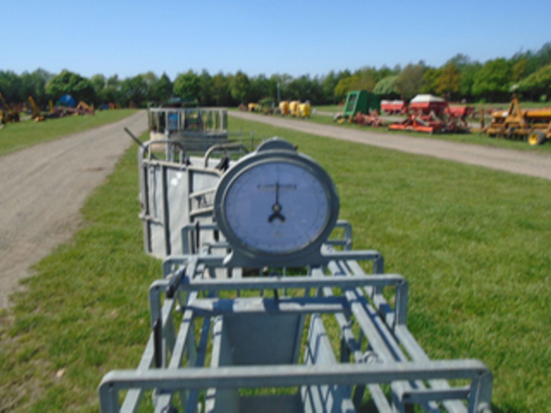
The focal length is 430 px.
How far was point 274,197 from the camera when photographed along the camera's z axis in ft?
6.55

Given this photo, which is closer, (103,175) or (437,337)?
(437,337)

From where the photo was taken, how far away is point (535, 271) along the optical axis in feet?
17.8

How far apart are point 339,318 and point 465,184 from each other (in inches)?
381

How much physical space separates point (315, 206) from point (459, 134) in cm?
2540

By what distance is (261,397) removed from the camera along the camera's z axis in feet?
10.5

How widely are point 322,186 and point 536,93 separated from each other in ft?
255

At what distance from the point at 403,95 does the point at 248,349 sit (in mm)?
76353

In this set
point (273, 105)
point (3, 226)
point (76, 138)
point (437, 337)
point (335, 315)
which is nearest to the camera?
point (335, 315)

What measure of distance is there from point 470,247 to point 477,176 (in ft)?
22.5

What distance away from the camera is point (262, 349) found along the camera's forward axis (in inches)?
129

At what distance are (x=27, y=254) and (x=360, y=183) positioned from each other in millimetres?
7790

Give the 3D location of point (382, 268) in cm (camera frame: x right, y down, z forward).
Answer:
(57, 33, 233)

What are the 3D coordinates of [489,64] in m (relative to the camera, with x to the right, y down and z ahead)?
(38.15, -25.39, 77.68)

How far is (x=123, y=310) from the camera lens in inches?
170

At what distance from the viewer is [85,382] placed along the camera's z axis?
3249 millimetres

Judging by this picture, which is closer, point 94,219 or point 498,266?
point 498,266

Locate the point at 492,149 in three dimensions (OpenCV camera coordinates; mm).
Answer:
(9139, -2403, 18391)

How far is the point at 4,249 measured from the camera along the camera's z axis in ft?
20.8

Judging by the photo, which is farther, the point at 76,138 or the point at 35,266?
the point at 76,138

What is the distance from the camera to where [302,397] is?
3.15 m

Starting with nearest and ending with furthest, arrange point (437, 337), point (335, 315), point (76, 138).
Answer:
point (335, 315) → point (437, 337) → point (76, 138)

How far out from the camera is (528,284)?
5.08m
